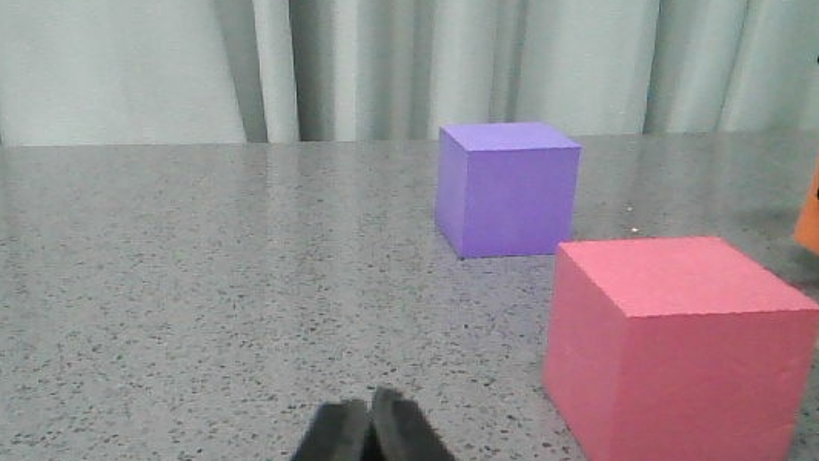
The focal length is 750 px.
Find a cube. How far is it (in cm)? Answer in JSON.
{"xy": [679, 352], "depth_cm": 22.2}
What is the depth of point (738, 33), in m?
0.655
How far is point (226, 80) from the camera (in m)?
0.625
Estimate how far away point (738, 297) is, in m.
0.226
